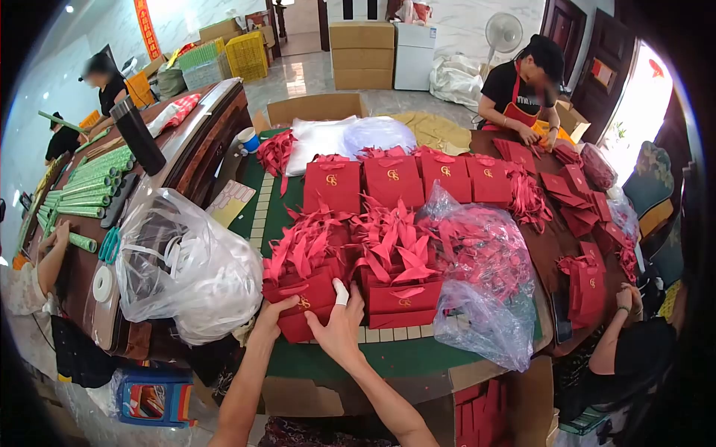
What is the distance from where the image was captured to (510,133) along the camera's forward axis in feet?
2.644

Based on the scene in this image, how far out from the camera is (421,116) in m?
0.897

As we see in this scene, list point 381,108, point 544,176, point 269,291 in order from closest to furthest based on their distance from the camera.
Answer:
point 269,291 → point 544,176 → point 381,108

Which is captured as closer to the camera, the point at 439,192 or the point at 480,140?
the point at 439,192

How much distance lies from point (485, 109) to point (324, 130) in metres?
0.739

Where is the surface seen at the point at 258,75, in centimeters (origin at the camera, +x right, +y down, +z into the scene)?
(-103.7, -170.4, 212.5)

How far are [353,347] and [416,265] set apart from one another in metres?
0.184

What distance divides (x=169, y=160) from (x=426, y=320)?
2.329ft

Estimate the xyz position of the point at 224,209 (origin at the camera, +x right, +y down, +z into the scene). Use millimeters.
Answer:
(-386, -39, 650)

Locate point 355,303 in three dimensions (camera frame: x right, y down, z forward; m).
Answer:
(0.014, 0.151, 0.405)

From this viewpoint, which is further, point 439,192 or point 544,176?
point 544,176

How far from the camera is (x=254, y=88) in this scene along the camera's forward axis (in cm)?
203.8

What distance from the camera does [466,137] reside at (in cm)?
79.0

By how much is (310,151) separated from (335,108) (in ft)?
2.047

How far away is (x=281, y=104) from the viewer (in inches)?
46.20

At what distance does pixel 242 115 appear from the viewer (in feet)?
2.461

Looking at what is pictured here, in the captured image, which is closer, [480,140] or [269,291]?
[269,291]

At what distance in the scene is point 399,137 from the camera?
734mm

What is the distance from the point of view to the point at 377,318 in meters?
0.443

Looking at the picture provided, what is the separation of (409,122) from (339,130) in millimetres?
344

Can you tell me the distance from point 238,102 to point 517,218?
3.417 ft

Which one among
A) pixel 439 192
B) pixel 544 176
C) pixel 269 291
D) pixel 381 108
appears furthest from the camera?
pixel 381 108

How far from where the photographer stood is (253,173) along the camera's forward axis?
0.726 m
